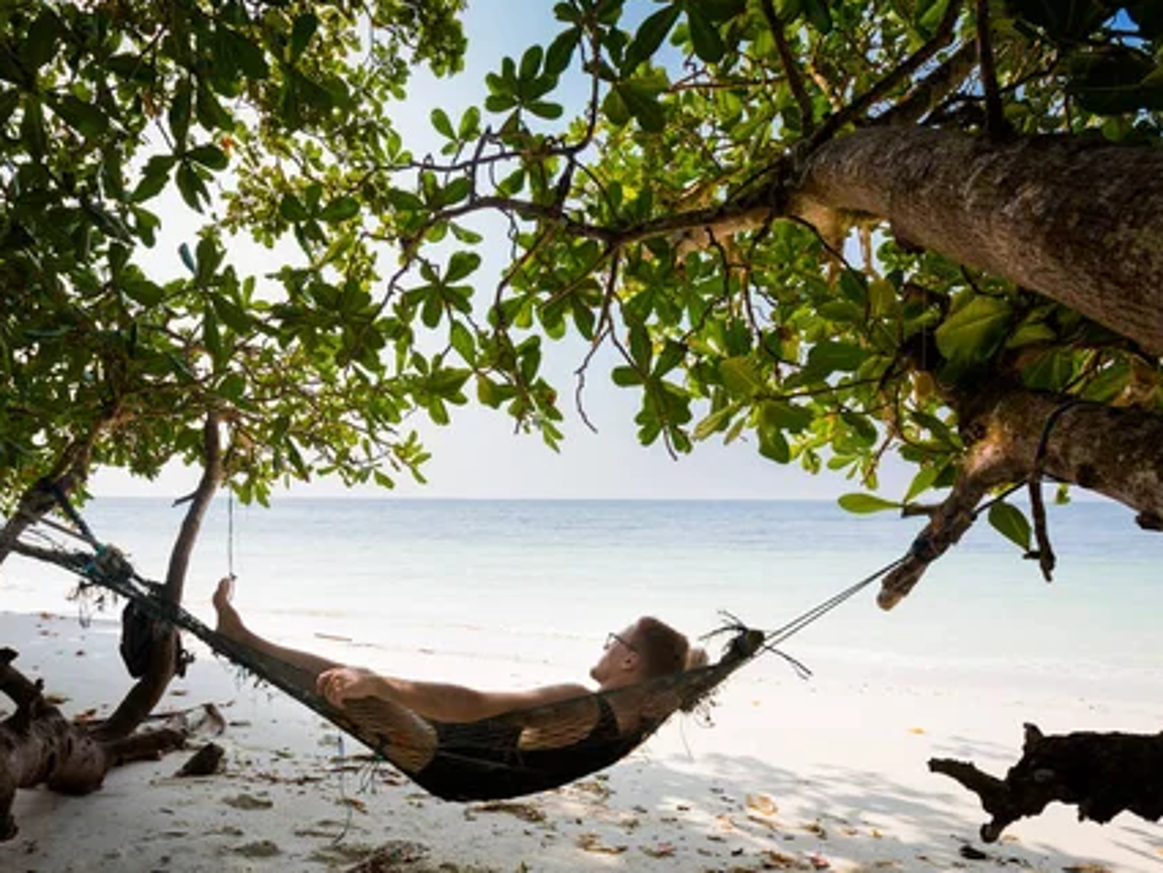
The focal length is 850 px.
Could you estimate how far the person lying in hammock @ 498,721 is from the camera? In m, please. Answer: Estimated at 2.26 m.
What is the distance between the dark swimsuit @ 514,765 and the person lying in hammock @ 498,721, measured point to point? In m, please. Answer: Straight line: 0.13 m.
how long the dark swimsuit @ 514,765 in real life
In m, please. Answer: I'd put the dark swimsuit @ 514,765 at 0.62 m.
